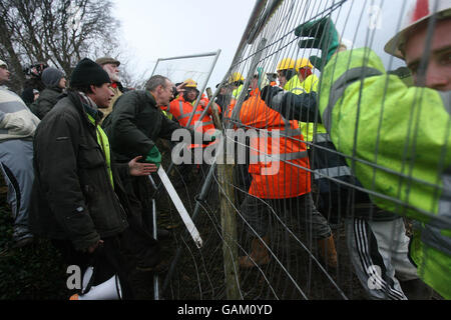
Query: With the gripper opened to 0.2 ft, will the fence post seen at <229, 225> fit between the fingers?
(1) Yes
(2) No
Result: (2)
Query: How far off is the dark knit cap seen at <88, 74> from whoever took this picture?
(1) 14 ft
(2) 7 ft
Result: (2)
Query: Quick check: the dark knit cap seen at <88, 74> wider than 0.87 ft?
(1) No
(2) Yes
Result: (1)
